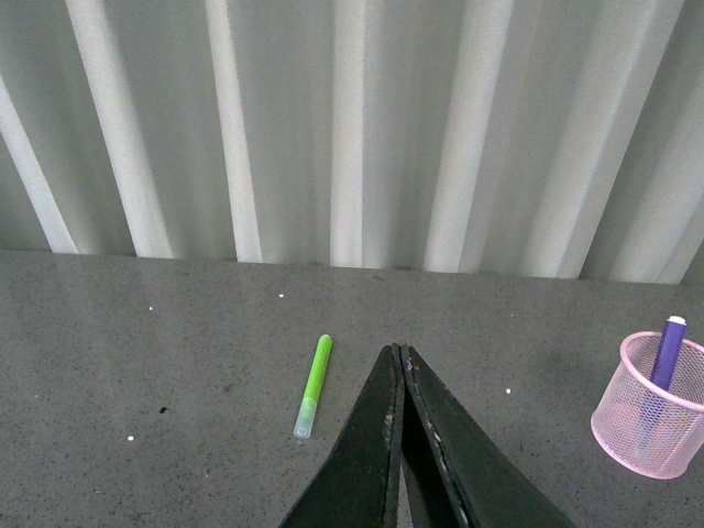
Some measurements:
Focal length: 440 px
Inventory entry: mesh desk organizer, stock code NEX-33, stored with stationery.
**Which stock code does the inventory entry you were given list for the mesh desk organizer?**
NEX-33

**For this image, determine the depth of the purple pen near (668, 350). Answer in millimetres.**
393

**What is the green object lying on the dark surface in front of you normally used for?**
Writing or drawing

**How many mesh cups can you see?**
One

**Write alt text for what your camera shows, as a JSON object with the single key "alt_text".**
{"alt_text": "A green marker lies on a dark gray surface in front of a pale curtain, with a pink mesh cup holding a purple marker to the right and a dark gripper in the foreground."}

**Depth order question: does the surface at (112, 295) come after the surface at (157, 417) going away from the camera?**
yes

